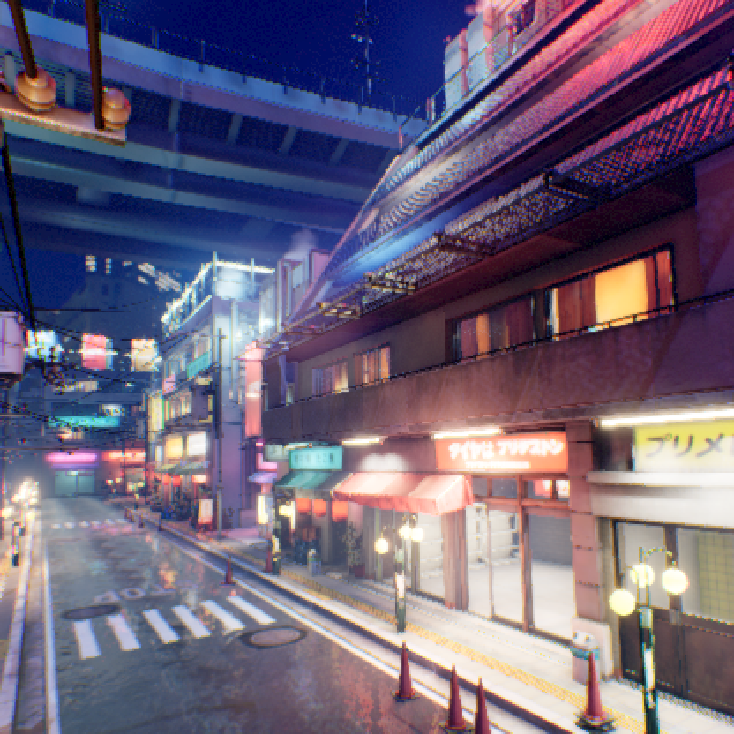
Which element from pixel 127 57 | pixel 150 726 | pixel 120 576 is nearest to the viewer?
pixel 150 726

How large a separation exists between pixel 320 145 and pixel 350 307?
28.6 m

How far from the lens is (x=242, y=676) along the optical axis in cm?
1004

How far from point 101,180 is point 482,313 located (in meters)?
37.1

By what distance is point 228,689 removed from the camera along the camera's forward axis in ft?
31.3

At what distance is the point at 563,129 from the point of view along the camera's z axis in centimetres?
1169

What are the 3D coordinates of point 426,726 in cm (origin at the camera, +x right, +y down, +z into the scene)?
(86, 519, 776)

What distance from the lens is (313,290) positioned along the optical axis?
2249 centimetres

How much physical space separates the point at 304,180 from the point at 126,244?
85.7 ft

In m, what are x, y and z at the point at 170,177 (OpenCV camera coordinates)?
(-13.95, -13.45, 42.86)

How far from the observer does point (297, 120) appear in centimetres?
3750

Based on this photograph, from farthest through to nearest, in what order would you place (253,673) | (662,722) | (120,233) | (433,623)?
(120,233) > (433,623) > (253,673) > (662,722)

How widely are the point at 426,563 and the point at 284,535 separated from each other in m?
9.16

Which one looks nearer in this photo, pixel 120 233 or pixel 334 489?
pixel 334 489

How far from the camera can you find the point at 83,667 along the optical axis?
10964 millimetres

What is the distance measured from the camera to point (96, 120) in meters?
2.69

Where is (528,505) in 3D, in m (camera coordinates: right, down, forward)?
(3.33, 2.86, 11.18)

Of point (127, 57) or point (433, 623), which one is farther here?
point (127, 57)

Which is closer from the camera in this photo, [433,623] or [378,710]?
[378,710]

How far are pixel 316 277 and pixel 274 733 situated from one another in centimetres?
1724

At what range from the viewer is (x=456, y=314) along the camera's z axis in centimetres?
1324

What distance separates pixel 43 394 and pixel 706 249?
3106 inches

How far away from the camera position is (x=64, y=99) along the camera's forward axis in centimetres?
3496
